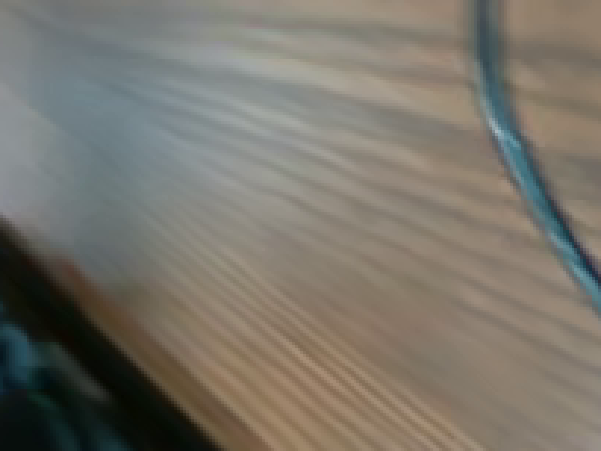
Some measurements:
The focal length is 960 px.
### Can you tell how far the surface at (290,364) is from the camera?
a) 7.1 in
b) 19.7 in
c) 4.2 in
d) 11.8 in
d

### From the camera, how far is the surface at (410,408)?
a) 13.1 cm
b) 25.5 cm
b

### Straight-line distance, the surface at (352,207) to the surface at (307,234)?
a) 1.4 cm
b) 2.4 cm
b

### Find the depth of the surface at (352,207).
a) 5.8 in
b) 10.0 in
b

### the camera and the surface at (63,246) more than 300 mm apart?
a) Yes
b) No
a

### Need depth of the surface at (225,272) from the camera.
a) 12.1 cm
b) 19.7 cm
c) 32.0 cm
c

